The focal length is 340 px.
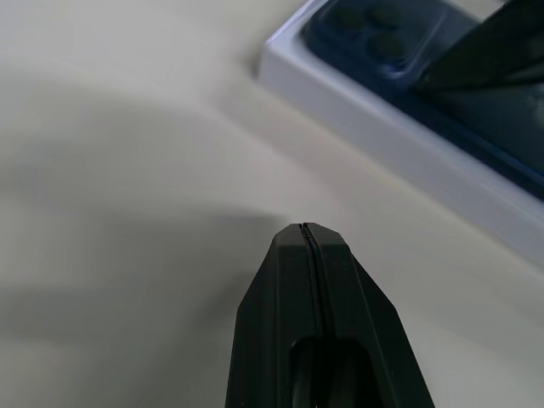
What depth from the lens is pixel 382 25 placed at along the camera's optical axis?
12.0 cm

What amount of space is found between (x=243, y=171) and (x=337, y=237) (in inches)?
1.88

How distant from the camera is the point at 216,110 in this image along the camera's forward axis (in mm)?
120

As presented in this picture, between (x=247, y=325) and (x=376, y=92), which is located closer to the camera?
(x=247, y=325)

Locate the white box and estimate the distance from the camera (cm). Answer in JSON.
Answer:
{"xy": [382, 127], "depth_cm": 11.8}

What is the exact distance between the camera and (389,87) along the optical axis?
11.5 centimetres

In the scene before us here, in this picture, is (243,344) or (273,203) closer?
(243,344)

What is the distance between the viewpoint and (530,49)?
10.0 cm

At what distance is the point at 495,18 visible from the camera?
104 millimetres

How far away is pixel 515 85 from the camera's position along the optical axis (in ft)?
0.349

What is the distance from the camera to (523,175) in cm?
11.1

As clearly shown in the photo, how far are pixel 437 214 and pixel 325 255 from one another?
0.076 meters

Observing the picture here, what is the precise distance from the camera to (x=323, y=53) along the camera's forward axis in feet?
0.382

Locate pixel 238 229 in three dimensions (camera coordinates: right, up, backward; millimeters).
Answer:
(-10, -7, -104)

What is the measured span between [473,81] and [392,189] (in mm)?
44

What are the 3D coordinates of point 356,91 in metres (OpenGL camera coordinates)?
(0.030, 0.040, -0.117)
